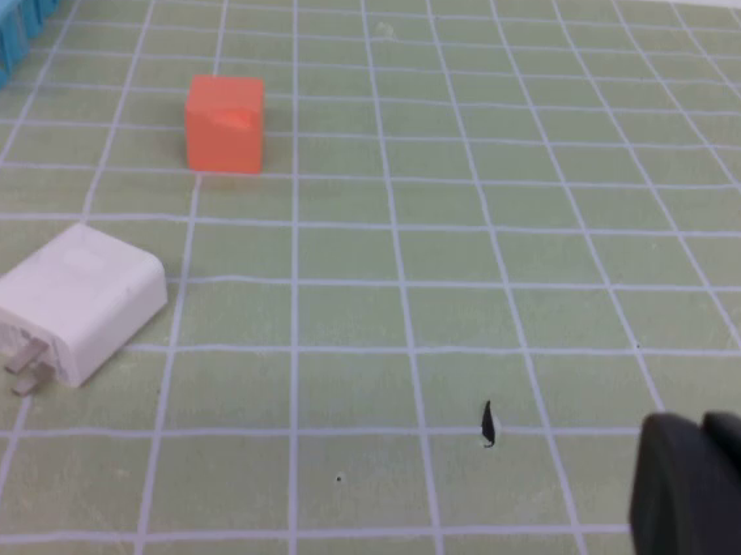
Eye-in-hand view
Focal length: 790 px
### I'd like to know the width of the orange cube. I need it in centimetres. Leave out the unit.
3.7

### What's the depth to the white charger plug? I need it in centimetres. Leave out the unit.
29.1

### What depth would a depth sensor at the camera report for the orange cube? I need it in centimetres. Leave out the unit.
38.9

